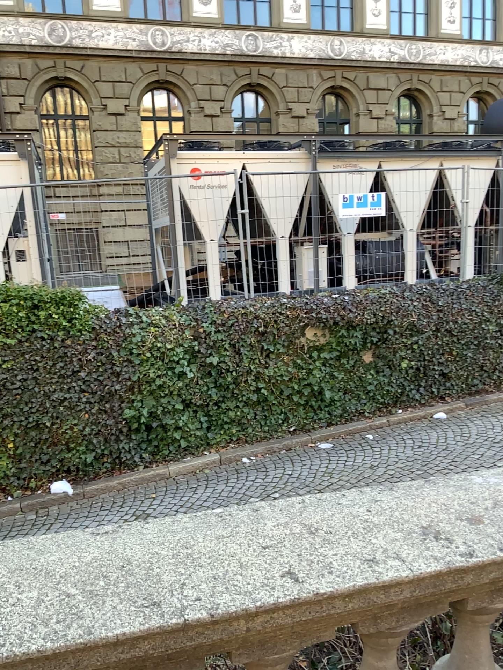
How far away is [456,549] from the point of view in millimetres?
1025

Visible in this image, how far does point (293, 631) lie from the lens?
1007 mm

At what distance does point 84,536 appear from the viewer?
1.05 m

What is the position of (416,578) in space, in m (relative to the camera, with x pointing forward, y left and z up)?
(0.99, -0.30, -0.45)

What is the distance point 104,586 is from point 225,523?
28 cm

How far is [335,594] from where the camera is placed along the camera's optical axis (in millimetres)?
950

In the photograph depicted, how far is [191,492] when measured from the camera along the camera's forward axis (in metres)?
1.28

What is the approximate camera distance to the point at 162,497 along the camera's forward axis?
1.26 m

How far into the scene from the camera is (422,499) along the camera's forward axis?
3.93 ft

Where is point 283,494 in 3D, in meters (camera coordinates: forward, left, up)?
(1.25, -0.07, -0.38)

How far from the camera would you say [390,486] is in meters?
1.27

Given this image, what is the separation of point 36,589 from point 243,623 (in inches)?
13.4

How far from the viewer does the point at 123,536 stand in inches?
41.4

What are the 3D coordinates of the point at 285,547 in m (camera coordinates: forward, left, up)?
(1.02, -0.06, -0.40)
